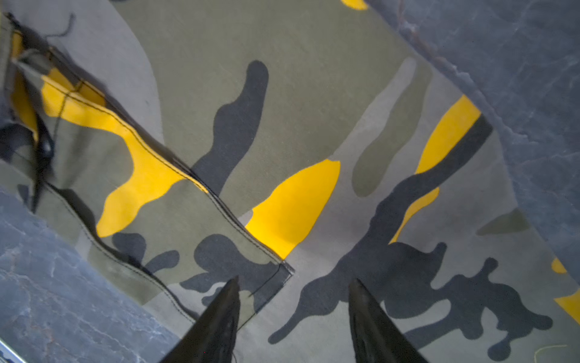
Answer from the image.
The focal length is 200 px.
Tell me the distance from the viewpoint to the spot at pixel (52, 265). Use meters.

0.166

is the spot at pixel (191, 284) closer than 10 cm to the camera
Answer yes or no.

No.

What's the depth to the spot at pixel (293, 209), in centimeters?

13.6

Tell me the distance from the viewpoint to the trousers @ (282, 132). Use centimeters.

12.7

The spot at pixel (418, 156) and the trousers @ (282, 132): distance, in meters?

0.085

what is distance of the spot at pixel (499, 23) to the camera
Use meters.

0.112

